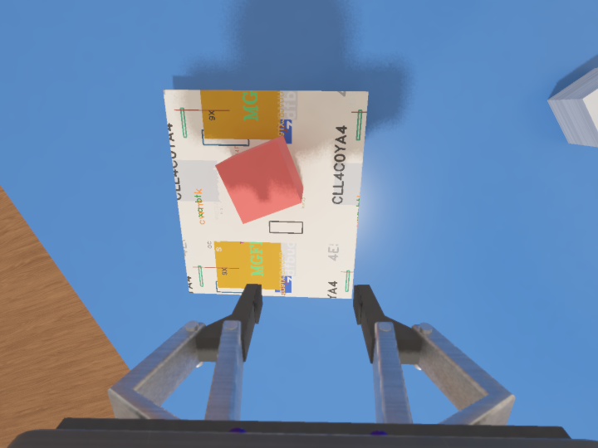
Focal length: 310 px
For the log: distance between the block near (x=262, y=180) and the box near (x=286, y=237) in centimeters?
7.9 centimetres.
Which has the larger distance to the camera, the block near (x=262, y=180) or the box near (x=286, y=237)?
The box.
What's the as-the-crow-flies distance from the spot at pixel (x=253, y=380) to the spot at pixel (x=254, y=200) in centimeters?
26.9 centimetres.
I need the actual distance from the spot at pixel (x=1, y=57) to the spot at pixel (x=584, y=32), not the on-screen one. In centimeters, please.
48.6 centimetres.
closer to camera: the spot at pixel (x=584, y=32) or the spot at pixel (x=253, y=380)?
The spot at pixel (x=584, y=32).
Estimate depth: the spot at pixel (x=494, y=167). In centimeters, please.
28.3 centimetres.
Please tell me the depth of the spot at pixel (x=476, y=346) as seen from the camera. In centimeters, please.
35.3 centimetres.
